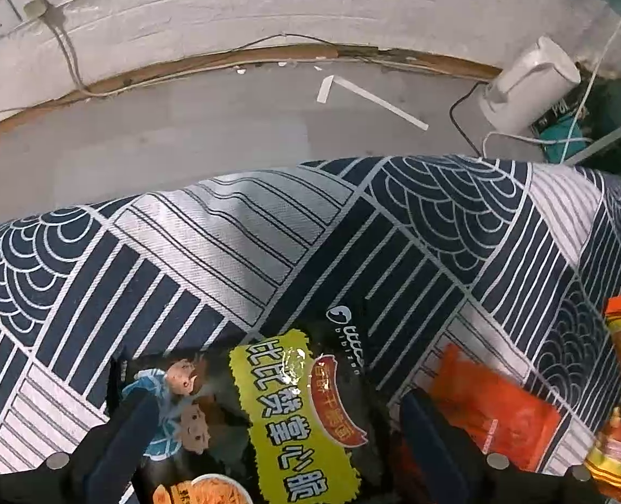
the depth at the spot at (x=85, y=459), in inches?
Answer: 2.2 in
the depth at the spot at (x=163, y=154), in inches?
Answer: 21.0 in
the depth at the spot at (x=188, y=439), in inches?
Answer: 3.5 in
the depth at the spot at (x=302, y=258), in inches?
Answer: 5.3 in
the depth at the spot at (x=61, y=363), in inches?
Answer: 4.3 in
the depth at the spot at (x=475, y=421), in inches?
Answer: 5.2 in
